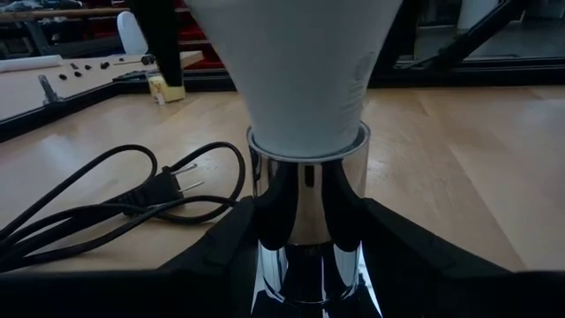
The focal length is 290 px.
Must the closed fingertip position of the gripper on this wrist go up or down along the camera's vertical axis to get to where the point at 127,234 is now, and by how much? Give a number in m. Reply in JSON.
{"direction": "down", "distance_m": 0.026}

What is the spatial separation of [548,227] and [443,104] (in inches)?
8.30

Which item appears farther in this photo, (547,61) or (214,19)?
(547,61)

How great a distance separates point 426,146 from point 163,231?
216mm

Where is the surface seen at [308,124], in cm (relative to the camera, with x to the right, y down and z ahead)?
(0.6, -1.0, 7.4)

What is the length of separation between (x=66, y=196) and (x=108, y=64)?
0.70 metres

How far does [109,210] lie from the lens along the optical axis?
17.1cm

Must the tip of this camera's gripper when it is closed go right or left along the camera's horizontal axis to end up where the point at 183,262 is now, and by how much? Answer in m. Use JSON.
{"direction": "left", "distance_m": 0.032}

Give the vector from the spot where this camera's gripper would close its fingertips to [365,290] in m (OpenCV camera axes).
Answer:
(0.022, 0.031, 0.003)

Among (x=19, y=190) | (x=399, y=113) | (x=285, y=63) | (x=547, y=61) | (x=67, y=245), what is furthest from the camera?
(x=547, y=61)

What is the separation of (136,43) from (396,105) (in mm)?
2497

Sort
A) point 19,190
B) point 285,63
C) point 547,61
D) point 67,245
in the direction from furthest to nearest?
point 547,61 > point 19,190 > point 67,245 > point 285,63

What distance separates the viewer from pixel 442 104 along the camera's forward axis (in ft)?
1.09

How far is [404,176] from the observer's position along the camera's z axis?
208 mm

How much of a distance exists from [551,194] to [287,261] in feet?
0.60

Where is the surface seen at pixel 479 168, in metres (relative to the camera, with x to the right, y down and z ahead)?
(0.144, 0.004, 0.209)

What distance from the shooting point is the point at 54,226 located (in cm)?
16.5

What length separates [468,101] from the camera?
0.34m

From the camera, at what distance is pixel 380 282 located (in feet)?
0.28

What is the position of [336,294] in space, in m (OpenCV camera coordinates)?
(0.019, 0.049, 0.105)

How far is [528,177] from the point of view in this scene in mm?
194

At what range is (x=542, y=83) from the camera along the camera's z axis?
1.218 ft

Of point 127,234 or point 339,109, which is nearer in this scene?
point 339,109

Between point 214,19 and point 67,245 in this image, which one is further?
point 67,245

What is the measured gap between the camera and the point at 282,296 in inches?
4.27

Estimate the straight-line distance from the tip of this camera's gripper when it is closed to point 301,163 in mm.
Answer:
36

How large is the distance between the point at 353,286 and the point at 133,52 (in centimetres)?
265.0
